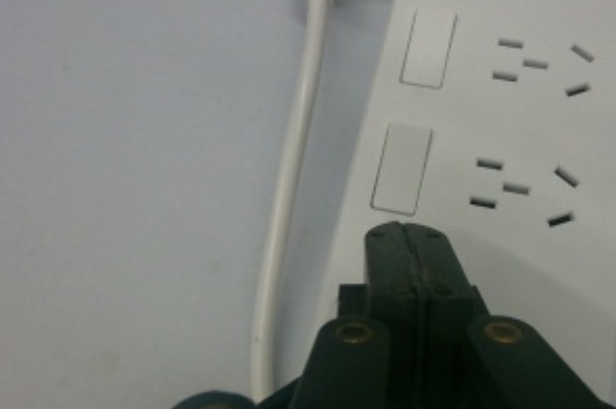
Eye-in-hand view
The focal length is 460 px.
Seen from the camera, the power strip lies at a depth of 0.139 m.
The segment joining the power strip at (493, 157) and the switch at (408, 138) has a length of 0.027 m.
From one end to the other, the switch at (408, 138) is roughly 0.028 m.
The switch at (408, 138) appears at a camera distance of 0.142 m.
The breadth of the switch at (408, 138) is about 0.013 m.
